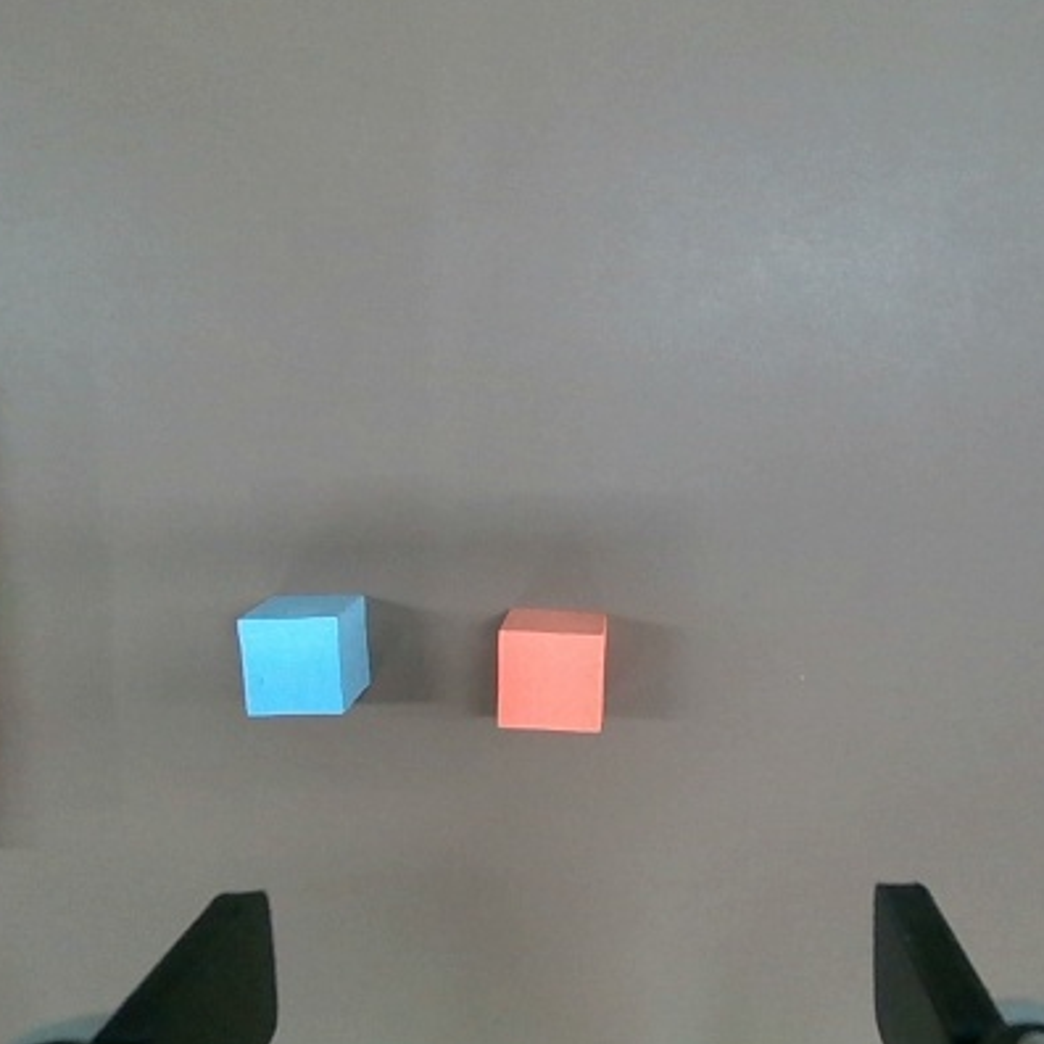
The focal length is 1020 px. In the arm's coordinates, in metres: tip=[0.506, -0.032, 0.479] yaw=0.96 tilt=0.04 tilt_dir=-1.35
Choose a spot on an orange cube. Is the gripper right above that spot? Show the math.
Orange cube: pixel (549, 660)
Going straight down, the gripper lands at: (637, 518)
Error right in the picture ≈ -0.051 m
Error up in the picture ≈ -0.076 m
Picture right, in the arm's axes = (cos(yaw), sin(yaw)) = (cos(0.96), sin(0.96)) = (0.574, 0.819)
Picture up, in the arm's axes = (-sin(yaw), cos(yaw)) = (-0.819, 0.574)
Move = error right × picture right + error up × picture up = -0.051 × (0.574, 0.819) + (-0.076) × (-0.819, 0.574) = (0.033, -0.085) m
New position = tip + move = (0.506, -0.032) + (0.033, -0.085) = (0.539, -0.117) m
Distance to move = √(0.033² + (-0.085)²) = 0.091 m
Lined up (within 0.02 m)? 0.091 ≥ 0.02, so no
